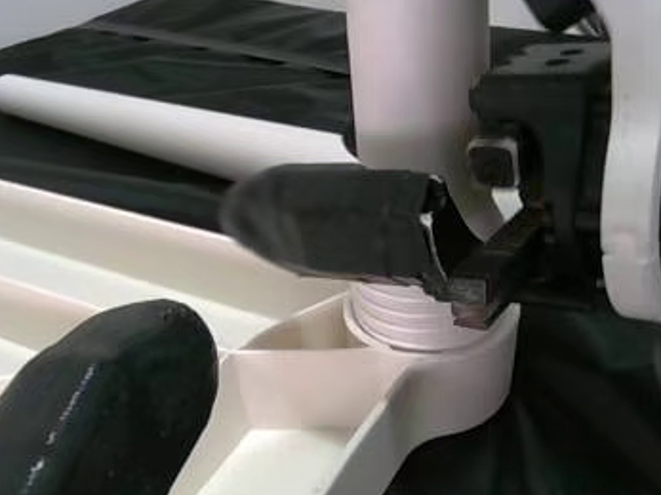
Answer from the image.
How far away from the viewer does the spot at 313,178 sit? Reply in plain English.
About 180 millimeters from the camera.
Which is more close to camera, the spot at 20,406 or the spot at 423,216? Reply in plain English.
The spot at 20,406, by the look of it.
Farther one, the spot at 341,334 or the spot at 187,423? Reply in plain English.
The spot at 341,334.
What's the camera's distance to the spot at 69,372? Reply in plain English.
Approximately 74 millimeters.
